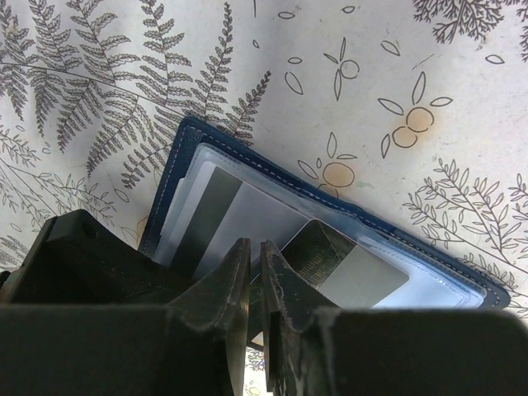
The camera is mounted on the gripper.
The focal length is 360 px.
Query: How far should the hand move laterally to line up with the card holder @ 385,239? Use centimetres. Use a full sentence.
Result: Relative to the jaws, the side-to-side position of the card holder @ 385,239 is 6 centimetres to the right.
